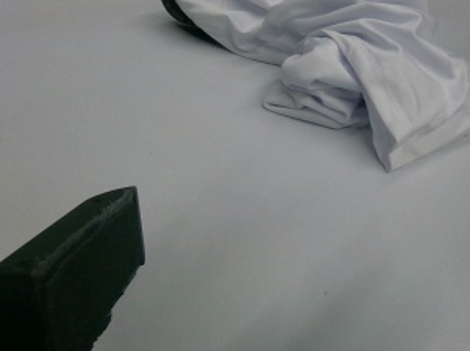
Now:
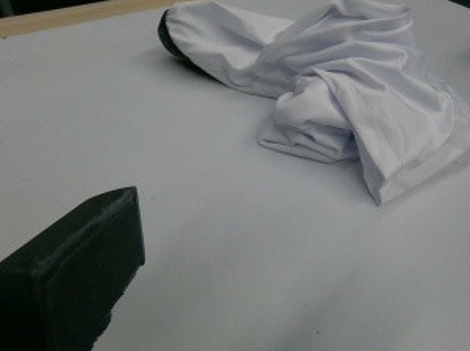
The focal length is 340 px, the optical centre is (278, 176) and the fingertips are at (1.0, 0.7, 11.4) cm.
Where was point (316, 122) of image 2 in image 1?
[325, 82]
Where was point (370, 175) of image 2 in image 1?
[380, 140]
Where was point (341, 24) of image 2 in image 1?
out of view
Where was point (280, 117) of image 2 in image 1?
[287, 77]
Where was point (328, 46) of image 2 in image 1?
[339, 7]
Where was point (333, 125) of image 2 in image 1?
[343, 87]
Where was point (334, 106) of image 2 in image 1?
[345, 67]
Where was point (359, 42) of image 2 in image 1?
[372, 3]
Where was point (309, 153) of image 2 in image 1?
[317, 118]
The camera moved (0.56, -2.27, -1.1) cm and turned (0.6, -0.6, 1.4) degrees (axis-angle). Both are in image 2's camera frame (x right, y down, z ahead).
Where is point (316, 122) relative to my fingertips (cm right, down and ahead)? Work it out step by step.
Match in image 1: (325, 82)
Lens distortion: small
Corrected for the turn = (325, 82) rotated by (-0.6, 0.6, -1.4) degrees = (326, 85)
Parallax in y = 85 - 122 = -37 px
Pixels from centre = 85 - 176 = -91 px
Depth = (focal length × move down - pixels from centre × move ahead) / parallax = (340 × (-2.27) - (-91) × (-1.1)) / (-37) = (-771.8 - 100.1) / (-37) = -871.9 / (-37) = 23.6 cm
Right of the camera = (x - centre x) × depth / focal length = (316 - 278) × 23.6 / 340 = 2.6 cm
Down from the camera = (y - centre y) × depth / focal length = (122 - 176) × 23.6 / 340 = -3.7 cm
Offset = (right, down, depth) - fingertips = (2.6, -3.7, 23.6) - (1.0, 0.7, 11.4) = (1.6, -4.4, 12.2) cm
Between the fingers? no
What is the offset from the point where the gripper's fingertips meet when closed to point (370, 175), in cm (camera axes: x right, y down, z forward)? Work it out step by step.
Match in image 1: (380, 140)
Lens distortion: small
Corrected for the turn = (380, 140) rotated by (-0.6, 0.6, -1.4) degrees = (383, 141)
Parallax in y = 141 - 175 = -34 px
Pixels from centre = 141 - 176 = -35 px
Depth = (focal length × move down - pixels from centre × move ahead) / parallax = (340 × (-2.27) - (-35) × (-1.1)) / (-34) = (-771.8 - 38.5) / (-34) = -810.3 / (-34) = 23.8 cm
Right of the camera = (x - centre x) × depth / focal length = (370 - 278) × 23.8 / 340 = 6.4 cm
Down from the camera = (y - centre y) × depth / focal length = (175 - 176) × 23.8 / 340 = -0.1 cm
Offset = (right, down, depth) - fingertips = (6.4, -0.1, 23.8) - (1.0, 0.7, 11.4) = (5.4, -0.8, 12.4) cm
Between the fingers? no
